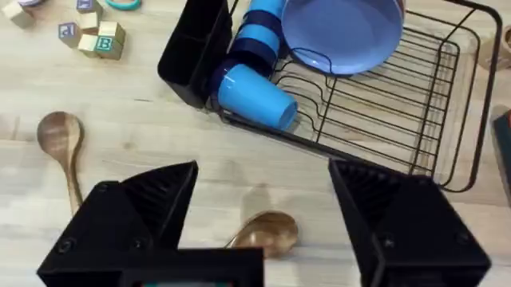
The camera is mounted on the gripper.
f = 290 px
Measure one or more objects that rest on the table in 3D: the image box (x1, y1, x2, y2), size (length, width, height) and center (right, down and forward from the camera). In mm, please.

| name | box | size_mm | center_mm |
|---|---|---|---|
| wooden spoon | [225, 211, 298, 258] | [97, 68, 33] | [14, 136, 449] |

